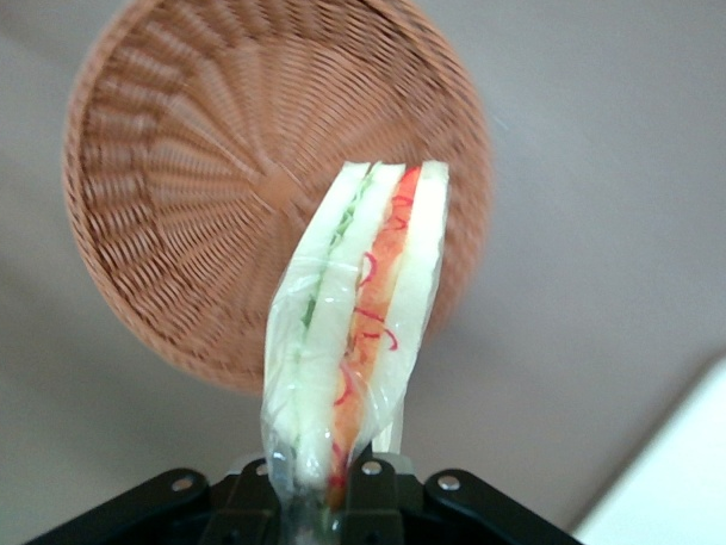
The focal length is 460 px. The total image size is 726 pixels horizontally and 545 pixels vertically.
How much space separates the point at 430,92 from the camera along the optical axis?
0.994 feet

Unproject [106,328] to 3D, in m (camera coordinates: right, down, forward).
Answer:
(-0.224, 0.049, 0.402)

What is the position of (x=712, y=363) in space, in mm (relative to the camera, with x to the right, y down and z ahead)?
(276, 72, 359)

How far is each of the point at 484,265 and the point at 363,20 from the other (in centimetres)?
19.3

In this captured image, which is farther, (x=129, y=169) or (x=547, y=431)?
(x=547, y=431)

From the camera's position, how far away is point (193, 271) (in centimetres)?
37.0

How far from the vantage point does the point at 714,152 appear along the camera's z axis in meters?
0.33

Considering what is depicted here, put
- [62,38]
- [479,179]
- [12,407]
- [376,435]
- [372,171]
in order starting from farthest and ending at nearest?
1. [12,407]
2. [62,38]
3. [479,179]
4. [372,171]
5. [376,435]

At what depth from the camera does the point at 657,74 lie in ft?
1.07

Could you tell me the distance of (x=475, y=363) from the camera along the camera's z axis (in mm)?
377

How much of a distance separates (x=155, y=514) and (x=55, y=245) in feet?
1.23

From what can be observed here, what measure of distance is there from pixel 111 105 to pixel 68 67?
0.08 metres

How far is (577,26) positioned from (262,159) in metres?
0.24

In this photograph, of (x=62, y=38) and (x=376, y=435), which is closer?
(x=376, y=435)

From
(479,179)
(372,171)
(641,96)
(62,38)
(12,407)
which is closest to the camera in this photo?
(372,171)

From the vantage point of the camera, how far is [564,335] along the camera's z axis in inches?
14.41

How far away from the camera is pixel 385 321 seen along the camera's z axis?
0.15 metres

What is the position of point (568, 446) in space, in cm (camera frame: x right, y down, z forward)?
(17.2, 14.6, 38.2)

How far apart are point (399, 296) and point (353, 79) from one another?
22.9 cm

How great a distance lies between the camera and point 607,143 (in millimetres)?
338

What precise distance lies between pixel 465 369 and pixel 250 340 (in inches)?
6.89

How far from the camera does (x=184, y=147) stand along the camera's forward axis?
1.162 feet
